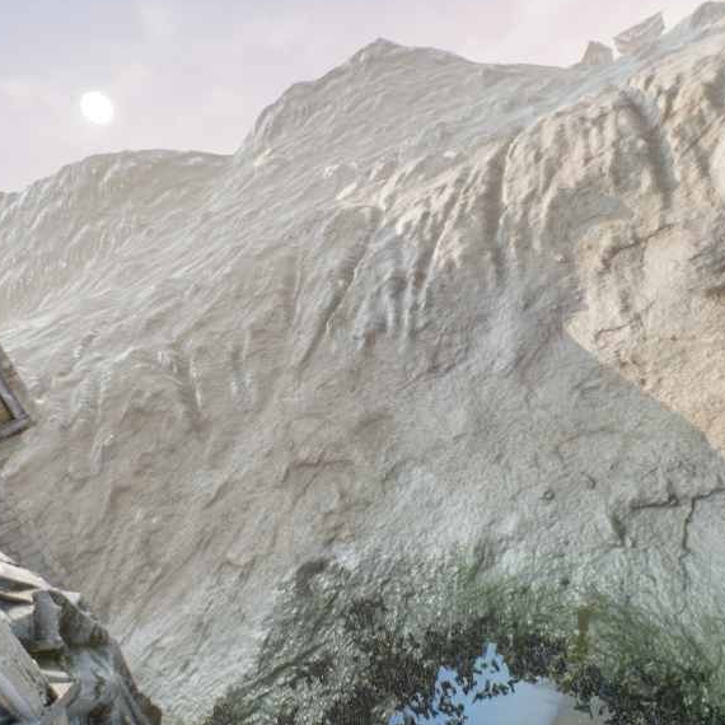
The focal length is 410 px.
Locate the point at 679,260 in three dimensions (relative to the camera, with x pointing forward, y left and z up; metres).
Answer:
(17.55, -13.54, 4.42)

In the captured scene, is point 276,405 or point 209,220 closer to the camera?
point 276,405

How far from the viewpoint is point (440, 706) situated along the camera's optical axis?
9594 millimetres

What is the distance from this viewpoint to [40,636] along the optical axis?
7757 mm

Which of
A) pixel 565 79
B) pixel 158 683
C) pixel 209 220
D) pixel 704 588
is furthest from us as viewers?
pixel 209 220

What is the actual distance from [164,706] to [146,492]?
10.6 m

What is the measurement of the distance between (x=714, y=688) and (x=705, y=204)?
19.4 meters

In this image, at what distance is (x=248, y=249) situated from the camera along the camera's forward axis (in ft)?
139

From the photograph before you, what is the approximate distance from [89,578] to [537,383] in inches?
849

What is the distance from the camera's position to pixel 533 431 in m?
15.5

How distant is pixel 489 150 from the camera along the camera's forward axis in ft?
124

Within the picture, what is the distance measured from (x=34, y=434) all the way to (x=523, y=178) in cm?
3702

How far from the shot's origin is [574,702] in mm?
8768

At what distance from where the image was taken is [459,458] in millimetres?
16215

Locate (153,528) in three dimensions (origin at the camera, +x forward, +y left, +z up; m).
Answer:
(19.04, 9.78, -7.69)

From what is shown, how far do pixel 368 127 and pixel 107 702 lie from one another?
263 feet

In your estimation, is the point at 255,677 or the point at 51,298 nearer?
the point at 255,677

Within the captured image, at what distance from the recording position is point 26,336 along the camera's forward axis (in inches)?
1876

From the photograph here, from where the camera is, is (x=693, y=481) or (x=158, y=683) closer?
(x=693, y=481)

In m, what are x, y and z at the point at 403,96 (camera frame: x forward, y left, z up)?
(77.18, -7.88, 51.66)

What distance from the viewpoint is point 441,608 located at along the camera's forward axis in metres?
11.7

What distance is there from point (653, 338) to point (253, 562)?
17.6 m

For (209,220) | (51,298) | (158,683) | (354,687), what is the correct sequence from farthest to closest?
(51,298) > (209,220) > (158,683) > (354,687)
